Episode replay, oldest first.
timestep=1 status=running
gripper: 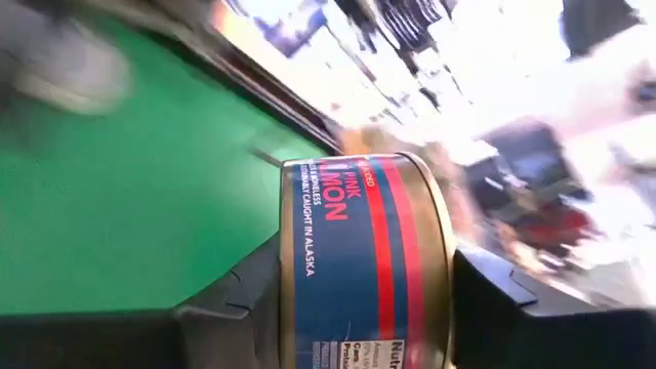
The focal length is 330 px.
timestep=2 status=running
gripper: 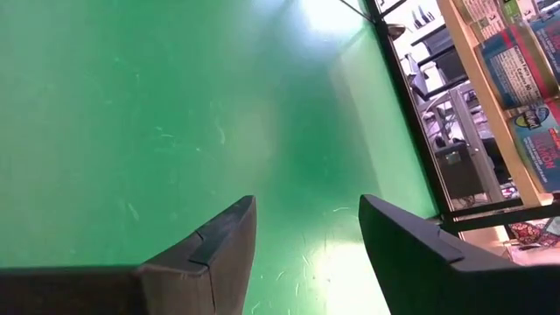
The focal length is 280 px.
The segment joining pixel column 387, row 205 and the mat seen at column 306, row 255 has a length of 6.1 inches.
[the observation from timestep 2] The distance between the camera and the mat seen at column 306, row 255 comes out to 9.2 inches.
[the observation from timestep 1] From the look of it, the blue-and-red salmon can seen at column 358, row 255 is 3.2 inches from the camera.
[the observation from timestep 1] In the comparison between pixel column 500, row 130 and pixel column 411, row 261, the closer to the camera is pixel column 411, row 261.
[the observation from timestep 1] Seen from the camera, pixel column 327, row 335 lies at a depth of 3.1 inches.
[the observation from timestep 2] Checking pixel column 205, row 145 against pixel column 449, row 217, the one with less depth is pixel column 205, row 145.
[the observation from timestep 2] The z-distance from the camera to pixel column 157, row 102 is 7.4 inches.
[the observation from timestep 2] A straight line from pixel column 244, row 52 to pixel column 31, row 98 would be 6.6 inches long.
